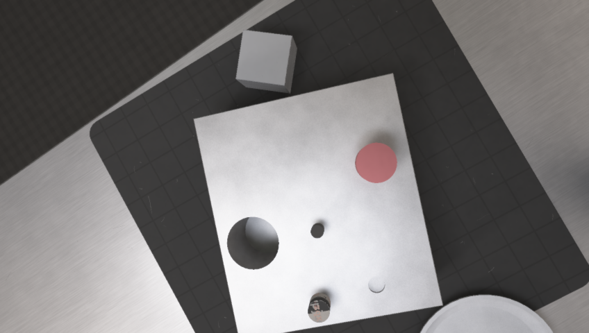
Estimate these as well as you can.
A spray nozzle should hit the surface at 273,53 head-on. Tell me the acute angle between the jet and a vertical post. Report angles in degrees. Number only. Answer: 0
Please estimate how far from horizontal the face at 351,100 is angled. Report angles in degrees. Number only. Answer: 0
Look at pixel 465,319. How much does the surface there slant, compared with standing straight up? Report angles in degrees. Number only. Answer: 90
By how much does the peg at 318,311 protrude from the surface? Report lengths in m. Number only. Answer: 0.02
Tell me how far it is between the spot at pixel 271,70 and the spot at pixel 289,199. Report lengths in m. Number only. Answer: 0.12
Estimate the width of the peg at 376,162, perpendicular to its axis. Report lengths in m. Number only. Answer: 0.03
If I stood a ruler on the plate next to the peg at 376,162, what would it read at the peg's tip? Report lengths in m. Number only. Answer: 0.03
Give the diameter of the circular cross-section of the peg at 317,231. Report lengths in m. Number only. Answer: 0.01
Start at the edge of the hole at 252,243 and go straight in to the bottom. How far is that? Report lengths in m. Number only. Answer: 0.07
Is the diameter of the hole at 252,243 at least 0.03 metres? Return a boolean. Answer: true
